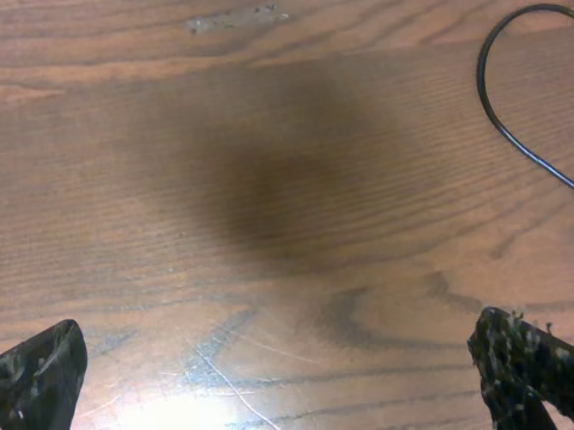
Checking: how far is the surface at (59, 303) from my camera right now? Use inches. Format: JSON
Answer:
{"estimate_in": 9.7}
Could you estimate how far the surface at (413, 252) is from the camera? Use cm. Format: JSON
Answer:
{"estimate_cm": 28.1}
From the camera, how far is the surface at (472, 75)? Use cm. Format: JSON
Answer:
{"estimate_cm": 32.0}
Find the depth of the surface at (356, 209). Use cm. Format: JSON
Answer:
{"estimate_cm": 28.3}
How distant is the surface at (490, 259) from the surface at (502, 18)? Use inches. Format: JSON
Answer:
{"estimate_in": 8.3}
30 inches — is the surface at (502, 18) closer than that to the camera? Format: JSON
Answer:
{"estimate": true}
